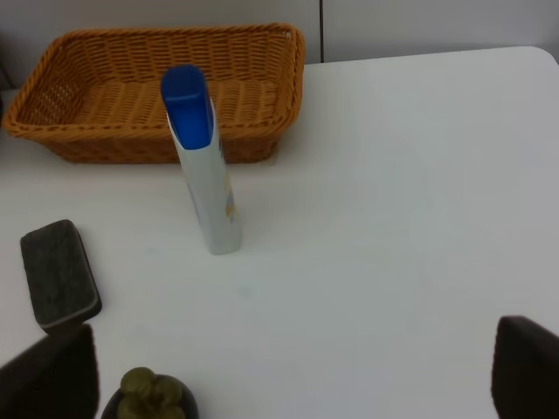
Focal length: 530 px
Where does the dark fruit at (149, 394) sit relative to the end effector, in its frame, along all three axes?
Left 7.7 cm, down 15.3 cm, forward 15.8 cm.
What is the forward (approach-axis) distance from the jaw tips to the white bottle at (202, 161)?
26.8 cm.
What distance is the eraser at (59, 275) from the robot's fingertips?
37.2 cm.
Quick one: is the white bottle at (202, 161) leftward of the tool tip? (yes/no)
Yes.
